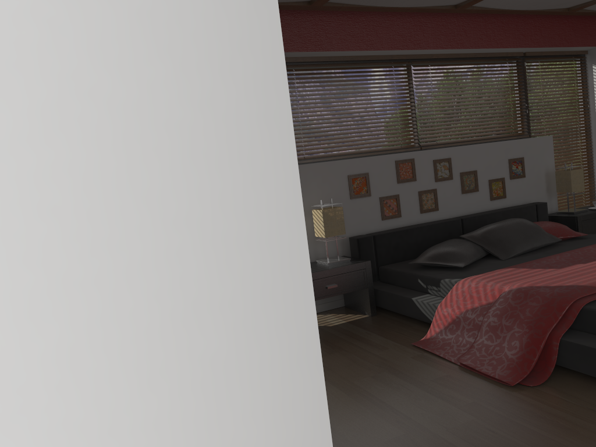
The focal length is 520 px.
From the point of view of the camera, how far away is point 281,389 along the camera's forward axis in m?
0.46

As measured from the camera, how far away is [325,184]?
4181 millimetres

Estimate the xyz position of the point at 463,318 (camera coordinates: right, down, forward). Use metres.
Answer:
(0.97, 0.56, 3.03)

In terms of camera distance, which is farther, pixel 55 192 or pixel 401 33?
pixel 401 33

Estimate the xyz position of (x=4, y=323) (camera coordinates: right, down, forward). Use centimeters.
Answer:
(-21, 7, 37)

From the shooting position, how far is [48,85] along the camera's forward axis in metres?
0.38

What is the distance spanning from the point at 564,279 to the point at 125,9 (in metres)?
3.02

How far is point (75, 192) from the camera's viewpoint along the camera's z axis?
387mm

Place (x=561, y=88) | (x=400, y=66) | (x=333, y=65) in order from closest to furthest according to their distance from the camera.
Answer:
1. (x=333, y=65)
2. (x=400, y=66)
3. (x=561, y=88)

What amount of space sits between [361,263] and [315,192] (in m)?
0.72

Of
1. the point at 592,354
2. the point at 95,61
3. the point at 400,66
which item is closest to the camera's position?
the point at 95,61

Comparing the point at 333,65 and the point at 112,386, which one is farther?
the point at 333,65

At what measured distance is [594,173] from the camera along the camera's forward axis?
19.6 feet

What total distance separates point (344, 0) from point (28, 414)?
13.1 feet

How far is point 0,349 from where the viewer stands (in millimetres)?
370

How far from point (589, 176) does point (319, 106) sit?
11.5 ft

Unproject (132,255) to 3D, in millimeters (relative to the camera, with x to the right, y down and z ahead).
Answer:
(-130, 25, 406)

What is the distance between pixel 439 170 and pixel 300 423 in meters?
4.42

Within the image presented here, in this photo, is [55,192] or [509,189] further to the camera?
[509,189]

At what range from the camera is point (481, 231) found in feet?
13.4

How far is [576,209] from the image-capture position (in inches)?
202

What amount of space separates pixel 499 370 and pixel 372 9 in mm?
2930

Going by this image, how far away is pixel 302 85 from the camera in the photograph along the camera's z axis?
4.39m
